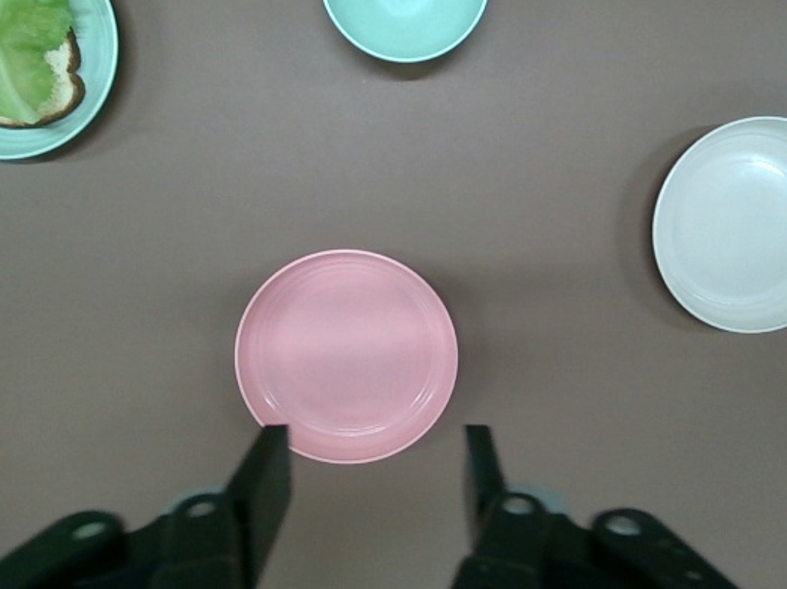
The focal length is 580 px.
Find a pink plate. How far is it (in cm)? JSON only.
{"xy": [344, 349], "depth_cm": 53.5}
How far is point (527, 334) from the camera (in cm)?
54.5
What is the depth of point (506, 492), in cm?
12.1
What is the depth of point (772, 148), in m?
0.526
